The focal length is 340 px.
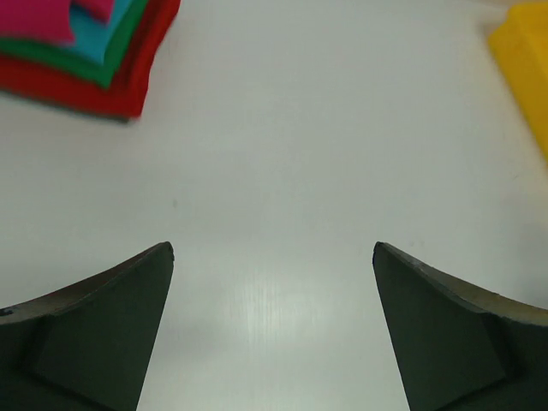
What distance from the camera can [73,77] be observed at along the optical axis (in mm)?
316

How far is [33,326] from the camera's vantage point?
64mm

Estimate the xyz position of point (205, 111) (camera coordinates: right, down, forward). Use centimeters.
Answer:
(-7.9, -11.3, 39.1)

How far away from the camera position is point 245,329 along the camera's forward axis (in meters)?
0.348

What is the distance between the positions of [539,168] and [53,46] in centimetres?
65.4

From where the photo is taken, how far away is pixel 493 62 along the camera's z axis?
0.558 meters

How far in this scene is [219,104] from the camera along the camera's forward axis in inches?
15.63

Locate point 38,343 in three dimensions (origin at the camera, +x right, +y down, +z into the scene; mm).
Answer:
(-46, 27, 65)

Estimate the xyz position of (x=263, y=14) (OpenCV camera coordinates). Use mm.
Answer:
(-14, -257, 443)

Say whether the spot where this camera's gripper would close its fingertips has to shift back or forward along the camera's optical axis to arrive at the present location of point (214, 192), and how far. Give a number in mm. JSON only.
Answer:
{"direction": "forward", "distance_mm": 224}

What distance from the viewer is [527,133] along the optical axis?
0.537 meters

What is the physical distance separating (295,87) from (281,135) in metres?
0.072

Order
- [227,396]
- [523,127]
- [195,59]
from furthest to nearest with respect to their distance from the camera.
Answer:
[523,127] > [195,59] > [227,396]

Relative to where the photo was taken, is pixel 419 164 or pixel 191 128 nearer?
pixel 191 128

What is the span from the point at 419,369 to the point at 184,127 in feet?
1.132

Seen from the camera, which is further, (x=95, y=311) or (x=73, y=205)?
(x=73, y=205)

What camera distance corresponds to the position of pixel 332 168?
0.420 meters

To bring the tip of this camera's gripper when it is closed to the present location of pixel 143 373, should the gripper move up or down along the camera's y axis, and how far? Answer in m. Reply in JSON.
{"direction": "down", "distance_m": 0.041}

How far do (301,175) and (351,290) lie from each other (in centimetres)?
14.8

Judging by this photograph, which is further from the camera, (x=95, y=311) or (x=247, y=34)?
(x=247, y=34)

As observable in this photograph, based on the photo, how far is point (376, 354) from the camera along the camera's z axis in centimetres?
38.1

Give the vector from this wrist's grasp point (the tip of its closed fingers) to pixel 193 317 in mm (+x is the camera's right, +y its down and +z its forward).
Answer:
(-80, 93, 187)

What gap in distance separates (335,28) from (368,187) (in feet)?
0.770

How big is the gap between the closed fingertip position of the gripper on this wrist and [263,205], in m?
0.237

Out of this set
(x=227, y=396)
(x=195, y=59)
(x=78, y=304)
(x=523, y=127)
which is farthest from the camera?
(x=523, y=127)

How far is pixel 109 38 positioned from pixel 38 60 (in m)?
0.068

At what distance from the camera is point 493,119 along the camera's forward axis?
0.525 meters
